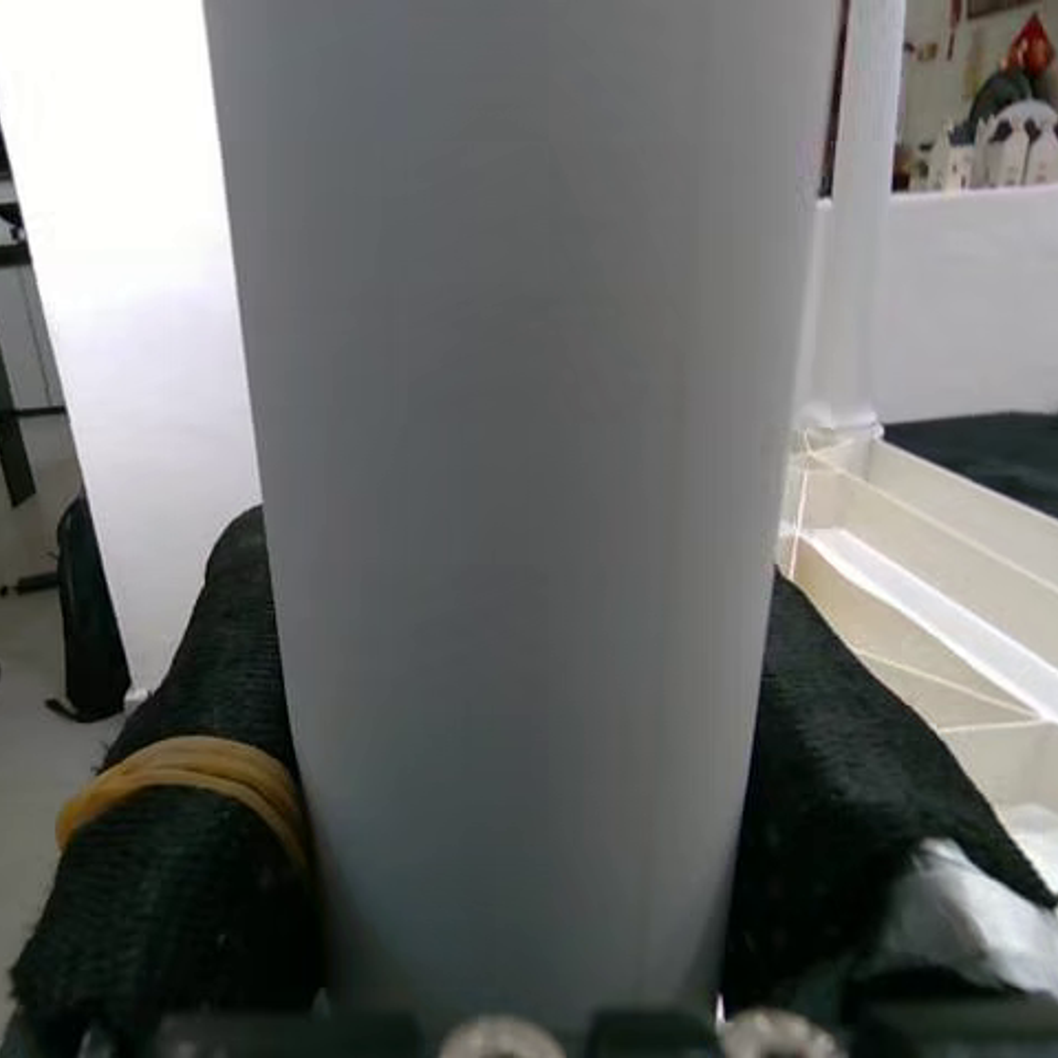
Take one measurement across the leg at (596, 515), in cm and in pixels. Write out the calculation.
Physical span ≈ 3.4 cm
Opposite edges: (267, 515), (779, 515)
Span in the image = 779 − 267 = 512 px
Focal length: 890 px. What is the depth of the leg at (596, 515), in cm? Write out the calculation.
Distance from the camera = focal length × physical span / span in the image = 890 × 3.4 / 512 = 5.9 cm
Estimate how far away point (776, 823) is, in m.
0.06
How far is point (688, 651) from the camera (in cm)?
5.6
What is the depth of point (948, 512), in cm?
45.9
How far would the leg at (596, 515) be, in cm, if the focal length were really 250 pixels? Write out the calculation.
Distance from the camera = focal length × physical span / span in the image = 250 × 3.4 / 512 = 1.7 cm
